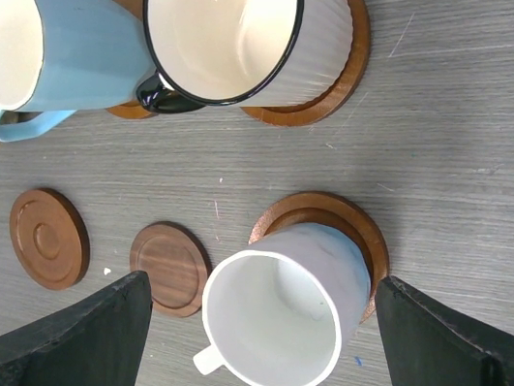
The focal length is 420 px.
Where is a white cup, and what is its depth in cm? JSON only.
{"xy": [286, 297], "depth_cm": 33.2}
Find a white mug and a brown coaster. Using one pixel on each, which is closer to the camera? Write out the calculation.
White mug: at (251, 49), depth ≈ 28.7 cm
Brown coaster: at (48, 234), depth ≈ 43.8 cm
Compare the depths: 28.7 < 43.8
Answer: white mug
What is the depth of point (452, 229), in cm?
27.5
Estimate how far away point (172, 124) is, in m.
0.348
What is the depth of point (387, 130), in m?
0.277
